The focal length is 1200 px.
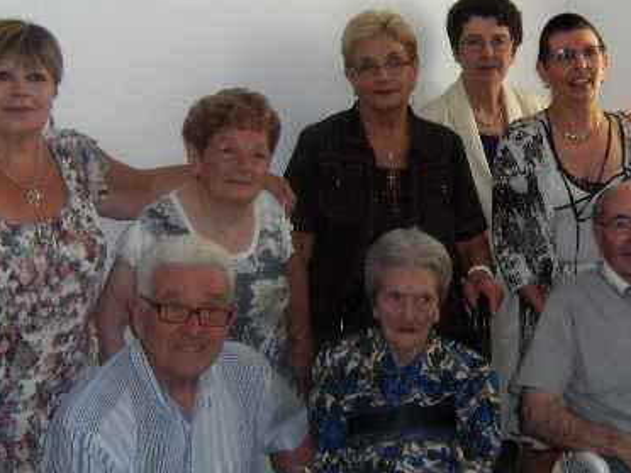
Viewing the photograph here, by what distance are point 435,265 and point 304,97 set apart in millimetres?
1166

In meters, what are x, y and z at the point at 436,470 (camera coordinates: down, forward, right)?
(0.50, 2.56, 0.26)

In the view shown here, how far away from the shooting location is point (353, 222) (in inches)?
124

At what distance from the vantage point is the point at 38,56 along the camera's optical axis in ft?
8.57

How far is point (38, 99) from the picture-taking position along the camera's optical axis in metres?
2.62

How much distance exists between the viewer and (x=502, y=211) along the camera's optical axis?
10.6 feet

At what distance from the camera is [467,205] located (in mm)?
3267

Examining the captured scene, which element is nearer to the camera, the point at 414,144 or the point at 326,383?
the point at 326,383

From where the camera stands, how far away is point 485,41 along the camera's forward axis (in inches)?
139

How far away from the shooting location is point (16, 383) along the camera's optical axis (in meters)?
2.62

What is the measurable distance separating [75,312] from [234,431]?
1.64 ft

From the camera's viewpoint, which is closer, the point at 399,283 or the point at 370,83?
the point at 399,283

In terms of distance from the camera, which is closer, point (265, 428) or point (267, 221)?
point (265, 428)

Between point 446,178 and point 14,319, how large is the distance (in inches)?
47.9

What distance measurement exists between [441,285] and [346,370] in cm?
29

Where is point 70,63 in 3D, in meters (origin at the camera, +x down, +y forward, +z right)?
(-0.43, 3.05, -0.60)

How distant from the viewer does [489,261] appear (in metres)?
3.33

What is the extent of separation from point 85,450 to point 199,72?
4.66ft

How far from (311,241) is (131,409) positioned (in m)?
0.99

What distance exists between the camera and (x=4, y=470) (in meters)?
2.64

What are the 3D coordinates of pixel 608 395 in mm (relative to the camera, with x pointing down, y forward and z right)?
(377, 2788, 689)
